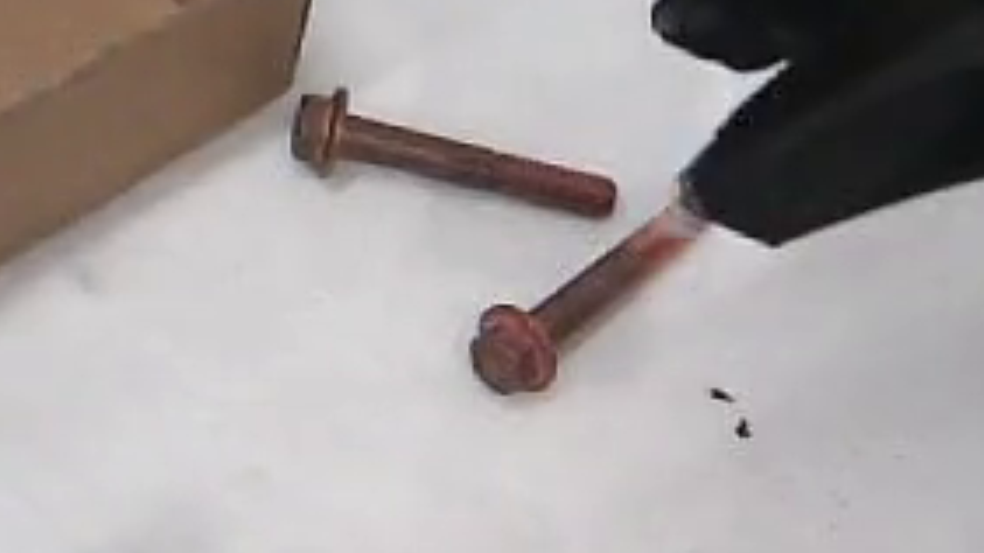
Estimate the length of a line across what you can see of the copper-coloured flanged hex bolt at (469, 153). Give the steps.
Physical size ~ 7.0 cm
Opposite edges: (296, 125), (603, 176)
Apparent size = sqrt((603 - 296)**2 + (176 - 125)**2) = 311 px
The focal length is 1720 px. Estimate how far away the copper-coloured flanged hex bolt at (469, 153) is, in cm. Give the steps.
Distance = focal length * physical size / apparent size = 1720 * 7.0 / 311 = 38.7 cm
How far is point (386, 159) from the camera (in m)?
0.38
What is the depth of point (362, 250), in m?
0.37
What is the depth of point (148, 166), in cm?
36.7
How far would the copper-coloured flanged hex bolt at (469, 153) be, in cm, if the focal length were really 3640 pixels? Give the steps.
Distance = focal length * physical size / apparent size = 3640 * 7.0 / 311 = 81.9 cm
